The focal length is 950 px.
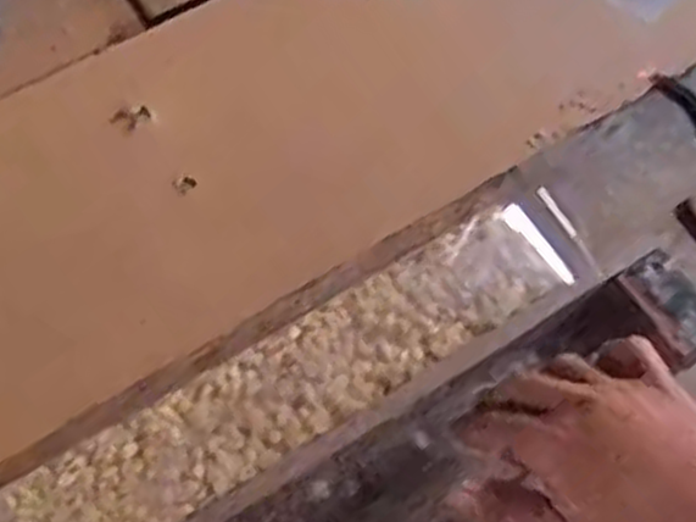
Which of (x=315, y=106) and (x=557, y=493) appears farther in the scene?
(x=315, y=106)

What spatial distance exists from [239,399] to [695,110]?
0.367 m

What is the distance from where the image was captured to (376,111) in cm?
70.3

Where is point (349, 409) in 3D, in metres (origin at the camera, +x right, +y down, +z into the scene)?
(0.001, 0.080, 0.511)

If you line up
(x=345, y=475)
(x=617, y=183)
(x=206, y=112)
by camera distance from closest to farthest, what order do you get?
(x=345, y=475), (x=617, y=183), (x=206, y=112)

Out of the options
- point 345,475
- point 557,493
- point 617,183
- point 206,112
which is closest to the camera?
point 557,493

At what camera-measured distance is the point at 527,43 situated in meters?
0.728

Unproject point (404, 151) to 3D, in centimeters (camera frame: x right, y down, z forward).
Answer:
(4.0, -7.9, 69.9)

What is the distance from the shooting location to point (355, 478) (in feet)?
1.735

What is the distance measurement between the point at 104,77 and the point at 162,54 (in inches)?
1.80

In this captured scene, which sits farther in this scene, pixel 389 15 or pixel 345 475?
pixel 389 15

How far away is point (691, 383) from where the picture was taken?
584 mm

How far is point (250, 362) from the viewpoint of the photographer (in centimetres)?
51.8

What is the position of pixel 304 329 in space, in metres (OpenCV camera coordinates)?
(-0.024, 0.038, 0.528)

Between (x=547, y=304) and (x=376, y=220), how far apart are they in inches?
7.23

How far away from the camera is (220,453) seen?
1.625 feet

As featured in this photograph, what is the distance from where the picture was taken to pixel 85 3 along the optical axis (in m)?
0.707

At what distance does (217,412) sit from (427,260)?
0.495 ft

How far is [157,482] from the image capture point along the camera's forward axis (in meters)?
0.486

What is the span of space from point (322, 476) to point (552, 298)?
165mm

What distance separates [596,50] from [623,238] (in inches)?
7.10

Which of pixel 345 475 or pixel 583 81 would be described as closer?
pixel 345 475

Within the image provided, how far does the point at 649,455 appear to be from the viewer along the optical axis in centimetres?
41.4
